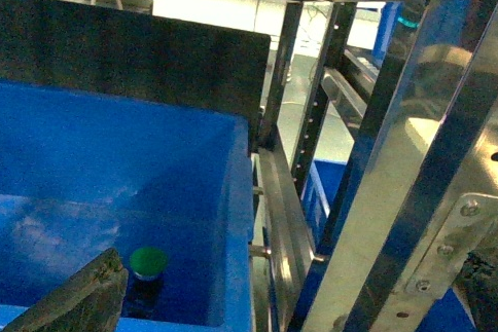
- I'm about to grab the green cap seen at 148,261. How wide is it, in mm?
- 36 mm
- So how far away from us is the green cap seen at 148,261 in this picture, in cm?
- 41.1 cm
